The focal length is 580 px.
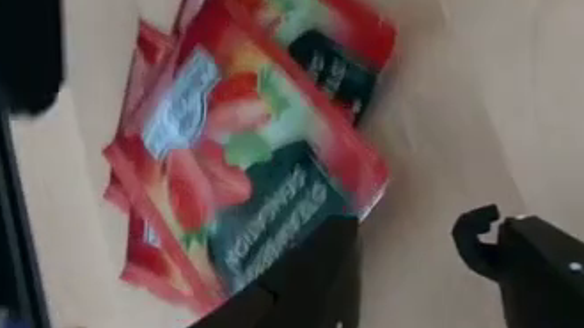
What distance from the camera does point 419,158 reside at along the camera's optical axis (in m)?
0.13

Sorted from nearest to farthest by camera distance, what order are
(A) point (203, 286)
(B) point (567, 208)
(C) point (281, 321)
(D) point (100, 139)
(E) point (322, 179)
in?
1. (C) point (281, 321)
2. (B) point (567, 208)
3. (E) point (322, 179)
4. (A) point (203, 286)
5. (D) point (100, 139)

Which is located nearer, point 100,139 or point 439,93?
point 439,93

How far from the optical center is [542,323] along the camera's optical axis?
8.1 cm

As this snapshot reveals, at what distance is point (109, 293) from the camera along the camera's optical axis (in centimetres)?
20.7

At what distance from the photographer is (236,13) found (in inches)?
5.93

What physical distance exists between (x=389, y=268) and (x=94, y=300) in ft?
0.39

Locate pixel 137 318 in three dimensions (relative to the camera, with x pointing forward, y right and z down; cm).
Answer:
(19.7, -4.8, 4.9)

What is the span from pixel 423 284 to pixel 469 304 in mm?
12

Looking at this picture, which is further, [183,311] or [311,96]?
[183,311]

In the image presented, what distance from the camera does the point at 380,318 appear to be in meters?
0.14

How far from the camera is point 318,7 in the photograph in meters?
0.14

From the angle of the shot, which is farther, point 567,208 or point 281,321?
point 567,208

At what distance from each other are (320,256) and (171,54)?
0.10 m

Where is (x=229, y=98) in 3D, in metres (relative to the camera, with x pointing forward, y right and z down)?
(0.147, -0.015, -0.016)

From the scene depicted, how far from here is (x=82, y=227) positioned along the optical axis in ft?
0.71

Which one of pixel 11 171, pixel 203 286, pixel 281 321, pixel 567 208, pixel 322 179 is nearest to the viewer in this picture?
pixel 281 321

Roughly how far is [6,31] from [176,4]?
6.6 cm

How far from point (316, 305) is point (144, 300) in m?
0.14

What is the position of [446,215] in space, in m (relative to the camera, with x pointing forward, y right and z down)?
(0.128, 0.035, 0.012)

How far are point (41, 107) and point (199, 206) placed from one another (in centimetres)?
4.3

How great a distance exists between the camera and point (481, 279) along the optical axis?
0.12 m

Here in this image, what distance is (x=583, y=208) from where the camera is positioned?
0.358ft
